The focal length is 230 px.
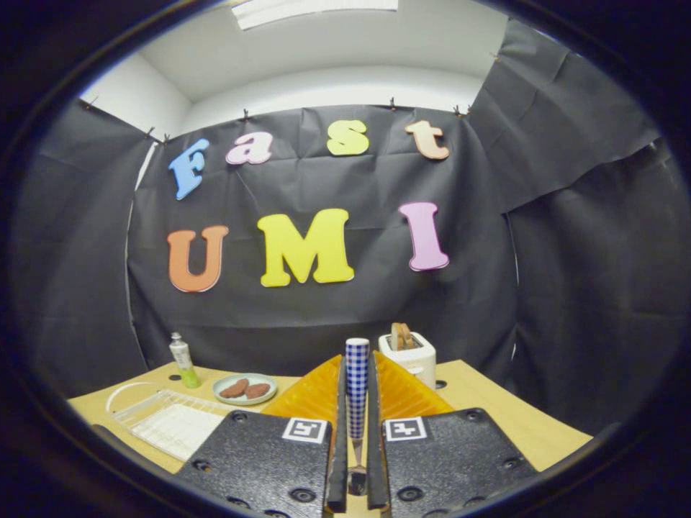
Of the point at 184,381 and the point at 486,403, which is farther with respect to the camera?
the point at 184,381

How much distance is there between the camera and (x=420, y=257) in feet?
2.655

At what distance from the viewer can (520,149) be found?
0.595 m

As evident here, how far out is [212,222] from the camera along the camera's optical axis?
2.722ft

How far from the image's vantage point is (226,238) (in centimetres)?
82.2

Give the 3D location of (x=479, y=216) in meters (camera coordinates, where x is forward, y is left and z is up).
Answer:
(0.822, -0.542, 0.202)

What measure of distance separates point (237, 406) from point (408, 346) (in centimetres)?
49.0

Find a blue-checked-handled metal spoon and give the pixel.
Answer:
(357,381)

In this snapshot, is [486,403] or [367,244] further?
[367,244]

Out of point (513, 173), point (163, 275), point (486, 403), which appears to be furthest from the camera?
point (163, 275)

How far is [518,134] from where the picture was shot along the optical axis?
565mm

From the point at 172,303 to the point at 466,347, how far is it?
122.8 cm

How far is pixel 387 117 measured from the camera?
932mm

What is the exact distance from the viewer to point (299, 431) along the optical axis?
0.051 meters

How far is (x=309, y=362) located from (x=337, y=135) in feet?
3.529

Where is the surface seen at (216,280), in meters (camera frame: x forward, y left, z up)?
(0.798, 0.503, -0.090)

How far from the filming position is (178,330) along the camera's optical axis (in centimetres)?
75.4

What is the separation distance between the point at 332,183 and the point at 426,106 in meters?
0.811
